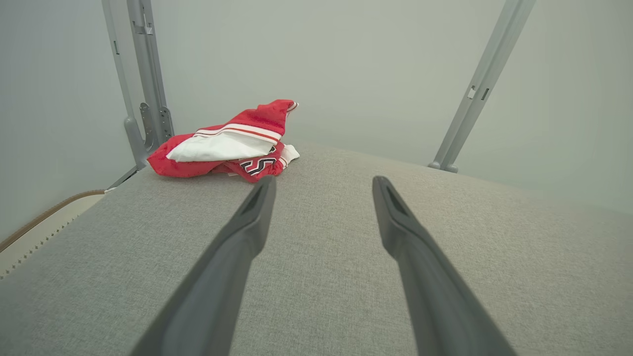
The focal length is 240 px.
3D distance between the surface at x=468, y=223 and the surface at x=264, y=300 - 29.5 centimetres
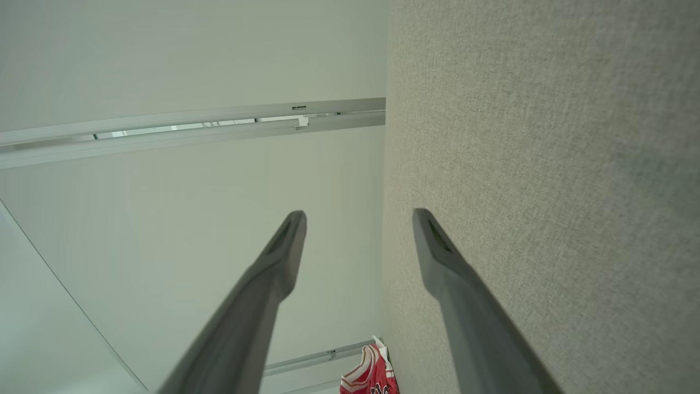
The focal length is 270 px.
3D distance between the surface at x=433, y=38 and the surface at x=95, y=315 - 121.4 centimetres
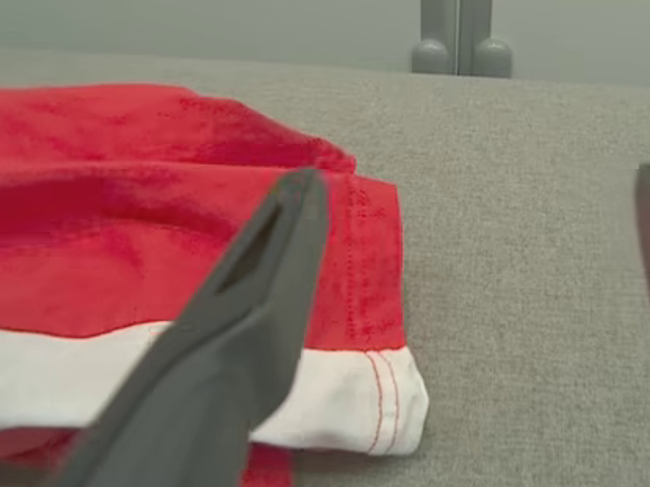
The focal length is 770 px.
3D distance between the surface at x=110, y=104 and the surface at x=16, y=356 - 9.4 centimetres
